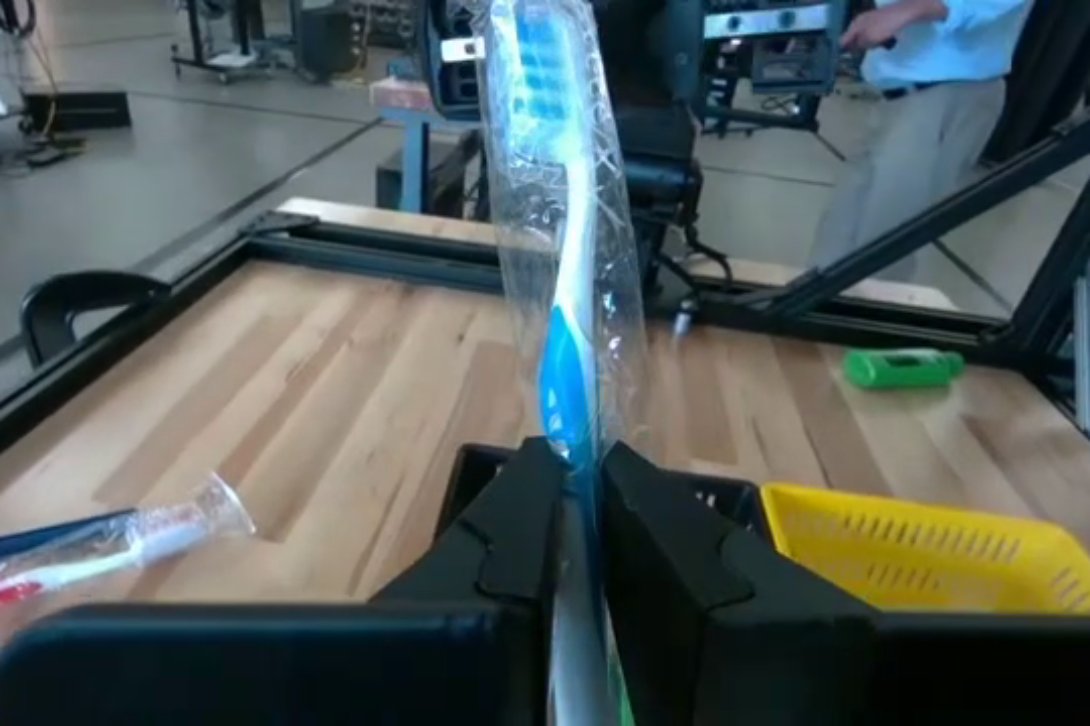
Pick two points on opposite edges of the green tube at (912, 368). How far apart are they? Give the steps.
True span: about 10.3 cm
Edge pixels: (844, 371), (961, 366)
Span in pixels = sqrt((961 - 844)^2 + (371 - 366)^2) = 117 px
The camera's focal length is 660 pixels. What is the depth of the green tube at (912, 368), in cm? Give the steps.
Distance = focal length * true span / span in pixels = 660 * 10.3 / 117 = 58.1 cm
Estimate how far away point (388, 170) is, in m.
2.209
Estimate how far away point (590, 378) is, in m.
0.099
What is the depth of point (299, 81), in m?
5.222
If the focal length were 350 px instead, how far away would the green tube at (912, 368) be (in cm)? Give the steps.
Distance = focal length * true span / span in pixels = 350 * 10.3 / 117 = 30.8 cm
